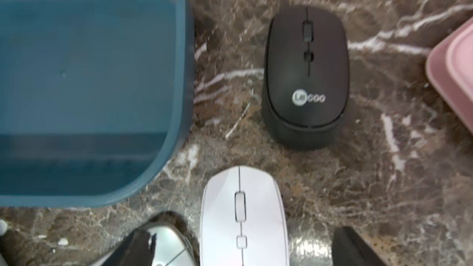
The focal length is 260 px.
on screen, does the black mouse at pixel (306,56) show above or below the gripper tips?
above
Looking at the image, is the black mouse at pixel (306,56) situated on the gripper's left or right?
right
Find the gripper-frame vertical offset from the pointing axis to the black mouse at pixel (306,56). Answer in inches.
up: 1.3
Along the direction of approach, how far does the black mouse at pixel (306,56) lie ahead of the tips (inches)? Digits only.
4.1
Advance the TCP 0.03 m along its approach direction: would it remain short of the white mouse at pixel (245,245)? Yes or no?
yes
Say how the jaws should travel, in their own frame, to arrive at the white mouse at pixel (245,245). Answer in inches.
right: 0.1, down: 2.5 and forward: 1.8
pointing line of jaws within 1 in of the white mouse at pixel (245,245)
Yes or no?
no
